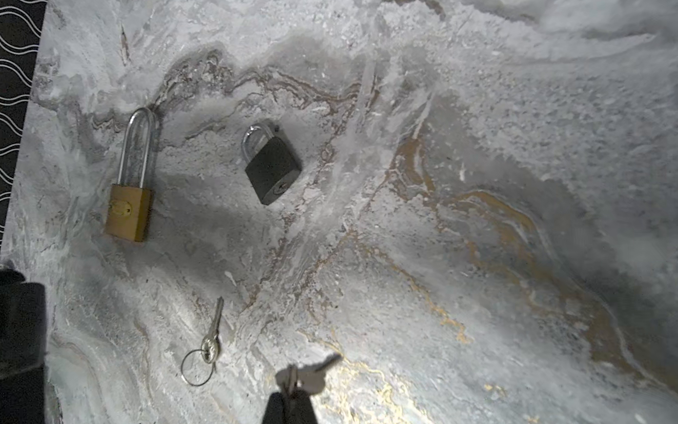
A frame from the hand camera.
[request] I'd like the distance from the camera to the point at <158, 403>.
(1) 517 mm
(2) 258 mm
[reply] (2) 258 mm
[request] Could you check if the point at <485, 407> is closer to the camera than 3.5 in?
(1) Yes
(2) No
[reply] (2) No
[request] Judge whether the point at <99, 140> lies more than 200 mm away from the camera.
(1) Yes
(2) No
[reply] (1) Yes
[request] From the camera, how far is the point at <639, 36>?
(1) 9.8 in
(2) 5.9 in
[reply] (2) 5.9 in
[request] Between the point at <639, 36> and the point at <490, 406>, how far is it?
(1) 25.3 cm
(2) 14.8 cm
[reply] (2) 14.8 cm
